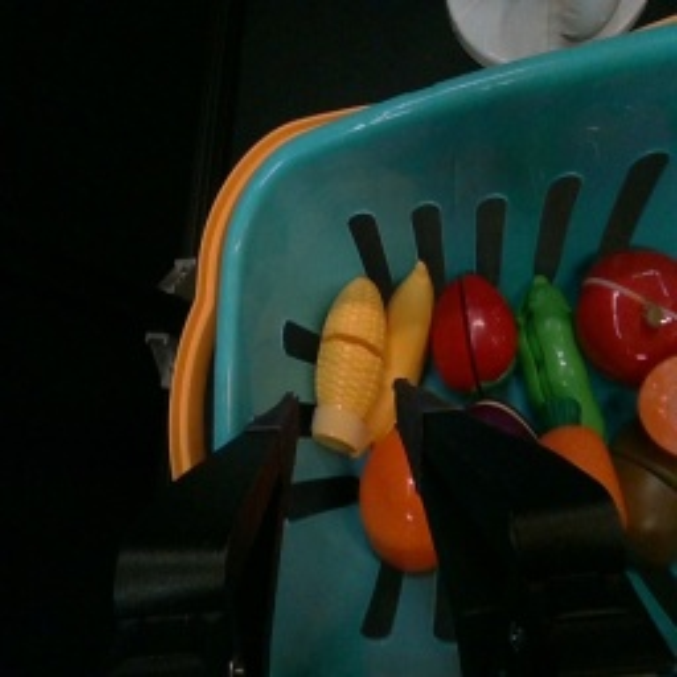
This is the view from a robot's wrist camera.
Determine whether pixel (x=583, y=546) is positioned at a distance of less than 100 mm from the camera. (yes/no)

yes

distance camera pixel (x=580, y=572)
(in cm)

I'd estimate 7.2 cm.

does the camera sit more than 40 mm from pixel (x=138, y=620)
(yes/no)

yes

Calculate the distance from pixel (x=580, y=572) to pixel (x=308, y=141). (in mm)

I'd say 145 mm.

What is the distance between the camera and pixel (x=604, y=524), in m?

The camera is 0.072 m from pixel (x=604, y=524).

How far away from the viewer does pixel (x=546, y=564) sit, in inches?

Close to 2.8 in.

